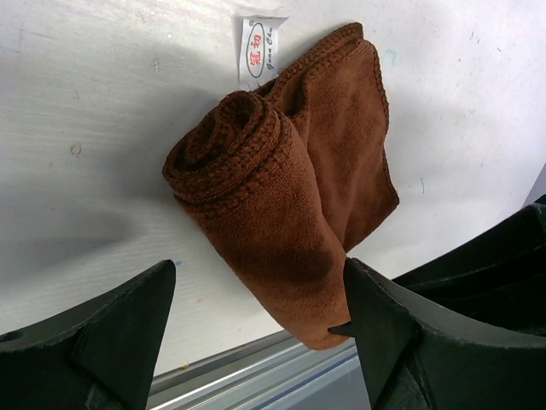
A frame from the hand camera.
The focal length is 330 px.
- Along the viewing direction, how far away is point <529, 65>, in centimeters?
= 36.5
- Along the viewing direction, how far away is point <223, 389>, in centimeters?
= 26.3
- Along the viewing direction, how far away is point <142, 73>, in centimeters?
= 13.2
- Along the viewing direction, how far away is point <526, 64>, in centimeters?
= 35.9
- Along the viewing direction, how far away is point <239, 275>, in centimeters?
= 15.6
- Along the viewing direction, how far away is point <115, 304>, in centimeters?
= 9.3
